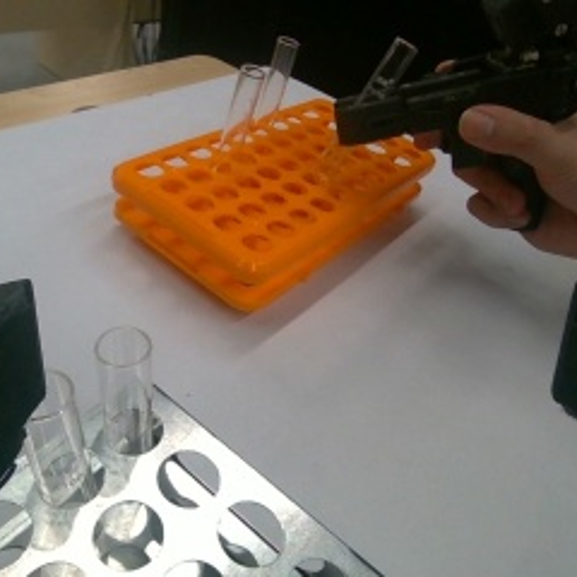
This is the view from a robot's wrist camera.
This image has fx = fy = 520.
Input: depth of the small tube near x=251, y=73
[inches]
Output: 11.9 inches.
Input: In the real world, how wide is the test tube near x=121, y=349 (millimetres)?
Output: 14 millimetres.
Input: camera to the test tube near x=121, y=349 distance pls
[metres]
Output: 0.143 metres.
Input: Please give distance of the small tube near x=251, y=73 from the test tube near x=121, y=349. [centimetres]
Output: 21.5 centimetres.
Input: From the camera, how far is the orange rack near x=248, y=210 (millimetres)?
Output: 322 millimetres.
